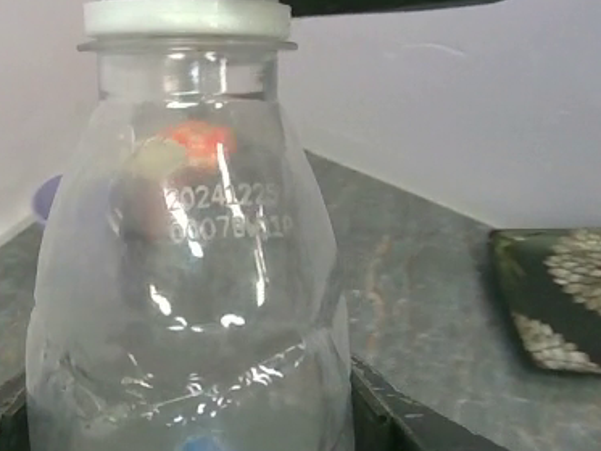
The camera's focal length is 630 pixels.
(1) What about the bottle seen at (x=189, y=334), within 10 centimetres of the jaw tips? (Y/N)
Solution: Y
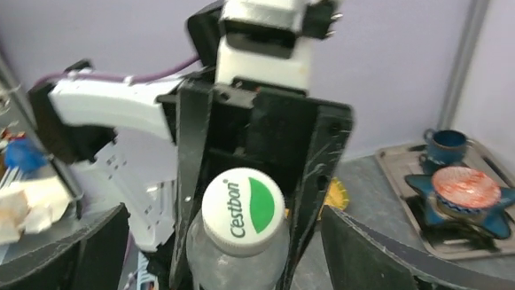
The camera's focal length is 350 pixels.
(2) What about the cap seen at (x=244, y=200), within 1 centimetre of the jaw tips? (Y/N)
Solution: N
